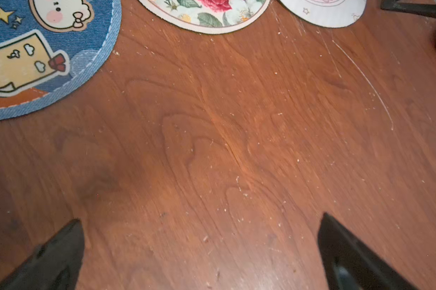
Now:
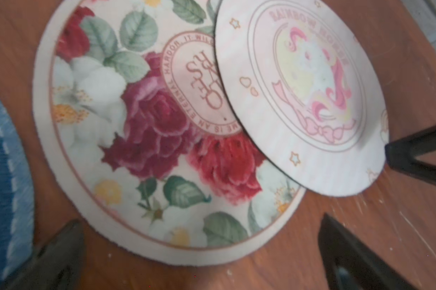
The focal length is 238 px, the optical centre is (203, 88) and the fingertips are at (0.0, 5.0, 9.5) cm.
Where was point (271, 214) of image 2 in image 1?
[237, 20]
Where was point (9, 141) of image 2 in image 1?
out of view
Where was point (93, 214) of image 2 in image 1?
[144, 1]
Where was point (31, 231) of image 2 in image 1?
[119, 1]
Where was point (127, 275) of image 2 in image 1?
[161, 28]
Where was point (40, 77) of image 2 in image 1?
out of view
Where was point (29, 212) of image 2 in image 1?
out of view
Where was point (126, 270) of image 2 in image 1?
[160, 26]
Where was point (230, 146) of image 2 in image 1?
out of view
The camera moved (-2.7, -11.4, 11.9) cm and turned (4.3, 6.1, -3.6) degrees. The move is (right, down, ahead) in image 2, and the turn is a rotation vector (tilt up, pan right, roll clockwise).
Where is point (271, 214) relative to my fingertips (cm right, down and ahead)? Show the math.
In image 1: (237, 20)
Lens distortion: small, but non-square pixels can throw off triangulation
Estimated depth ≈ 13.7 cm
Right of the camera ≈ 3.9 cm
Down from the camera ≈ 6.8 cm
Offset = (right, down, depth) − fingertips = (3.9, 6.8, 13.7) − (0.0, 5.0, 9.5) = (3.9, 1.8, 4.2) cm
Is that point where the fingertips would close? no
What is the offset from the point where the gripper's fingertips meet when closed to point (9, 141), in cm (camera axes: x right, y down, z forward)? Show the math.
In image 1: out of view, so can't triangulate
Estimated depth ≈ 9.9 cm
Right of the camera = (x − centre x) × depth ÷ focal length = (9 − 203) × 9.9 ÷ 238 = -8.1 cm
Down from the camera = (y − centre y) × depth ÷ focal length = (141 − 88) × 9.9 ÷ 238 = 2.2 cm
Offset = (right, down, depth) − fingertips = (-8.1, 2.2, 9.9) − (0.0, 5.0, 9.5) = (-8.1, -2.8, 0.4) cm
Is that point where the fingertips would close? no
